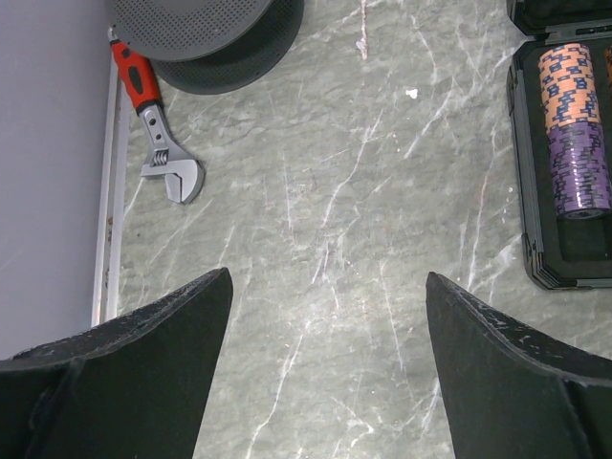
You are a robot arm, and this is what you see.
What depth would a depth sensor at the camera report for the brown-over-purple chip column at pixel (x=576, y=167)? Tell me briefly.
About 11 in from the camera.
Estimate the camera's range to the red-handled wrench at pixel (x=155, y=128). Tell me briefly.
The depth is 19 in.
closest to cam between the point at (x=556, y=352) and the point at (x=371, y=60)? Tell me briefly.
That would be the point at (x=556, y=352).
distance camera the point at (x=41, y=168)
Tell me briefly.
Close to 18 in.
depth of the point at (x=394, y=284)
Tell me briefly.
Maybe 15 in.
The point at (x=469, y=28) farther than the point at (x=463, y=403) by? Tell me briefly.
Close to 12 in.
